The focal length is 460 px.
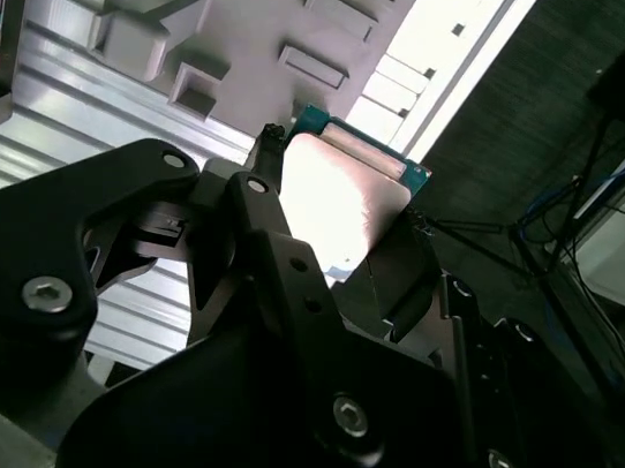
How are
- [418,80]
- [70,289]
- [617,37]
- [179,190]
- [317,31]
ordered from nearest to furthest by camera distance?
1. [70,289]
2. [179,190]
3. [317,31]
4. [418,80]
5. [617,37]

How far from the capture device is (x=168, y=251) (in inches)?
4.11

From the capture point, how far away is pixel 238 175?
10.8 cm

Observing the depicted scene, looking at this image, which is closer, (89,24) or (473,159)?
(89,24)

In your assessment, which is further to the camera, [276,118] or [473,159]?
[473,159]

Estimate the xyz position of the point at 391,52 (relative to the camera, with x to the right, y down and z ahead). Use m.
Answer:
(0.065, -0.150, 0.374)

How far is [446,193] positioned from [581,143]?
391 mm

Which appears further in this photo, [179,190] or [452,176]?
[452,176]

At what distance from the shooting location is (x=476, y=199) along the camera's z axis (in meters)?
1.398

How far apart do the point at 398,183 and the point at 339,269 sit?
1.48 inches

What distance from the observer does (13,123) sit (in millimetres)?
419

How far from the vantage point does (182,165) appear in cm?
10.3

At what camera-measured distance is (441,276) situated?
12.3 cm

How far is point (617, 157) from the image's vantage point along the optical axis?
1286mm

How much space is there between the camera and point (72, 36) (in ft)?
1.223

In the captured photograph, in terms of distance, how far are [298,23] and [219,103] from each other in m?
0.096

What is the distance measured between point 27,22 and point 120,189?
0.385m

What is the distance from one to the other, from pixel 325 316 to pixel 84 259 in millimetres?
39

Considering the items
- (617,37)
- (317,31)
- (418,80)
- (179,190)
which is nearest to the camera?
(179,190)

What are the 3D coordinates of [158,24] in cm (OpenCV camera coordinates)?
(-8.3, -11.3, 24.2)

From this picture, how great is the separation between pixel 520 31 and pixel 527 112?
0.219m

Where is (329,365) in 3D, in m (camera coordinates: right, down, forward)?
(0.002, 0.019, 0.068)

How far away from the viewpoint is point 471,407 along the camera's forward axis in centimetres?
7.6
